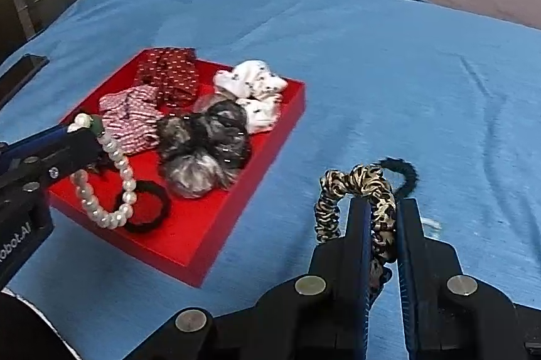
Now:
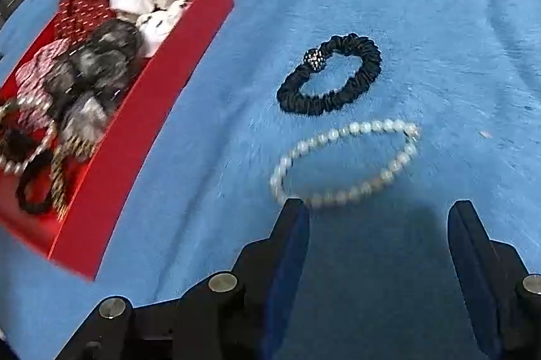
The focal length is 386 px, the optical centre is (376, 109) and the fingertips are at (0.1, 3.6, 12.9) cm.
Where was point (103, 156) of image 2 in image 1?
[230, 203]
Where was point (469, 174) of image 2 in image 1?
[465, 253]
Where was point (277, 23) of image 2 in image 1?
[341, 135]
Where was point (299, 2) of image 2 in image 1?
[356, 123]
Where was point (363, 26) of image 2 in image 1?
[402, 152]
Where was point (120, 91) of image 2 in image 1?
[236, 158]
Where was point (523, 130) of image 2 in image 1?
[496, 233]
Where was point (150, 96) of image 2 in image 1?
[256, 167]
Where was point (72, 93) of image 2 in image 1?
[188, 145]
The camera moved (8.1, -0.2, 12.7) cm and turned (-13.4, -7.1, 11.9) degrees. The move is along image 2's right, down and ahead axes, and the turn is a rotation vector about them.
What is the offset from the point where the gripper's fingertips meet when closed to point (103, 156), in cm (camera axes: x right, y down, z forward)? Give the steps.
In image 1: (230, 203)
Lens distortion: too large to triangulate
Estimated depth ≈ 17.3 cm
Right of the camera ≈ -15.1 cm
Down from the camera ≈ 2.6 cm
Offset = (right, down, depth) − fingertips = (-15.1, 2.6, 17.3) − (0.1, 3.6, 12.9) = (-15.2, -1.0, 4.4) cm
Between the fingers? no
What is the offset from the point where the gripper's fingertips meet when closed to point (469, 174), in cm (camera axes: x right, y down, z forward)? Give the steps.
In image 1: (465, 253)
Lens distortion: too large to triangulate
Estimated depth ≈ 16.8 cm
Right of the camera ≈ 4.2 cm
Down from the camera ≈ 2.9 cm
Offset = (right, down, depth) − fingertips = (4.2, 2.9, 16.8) − (0.1, 3.6, 12.9) = (4.1, -0.7, 3.9) cm
Between the fingers? no
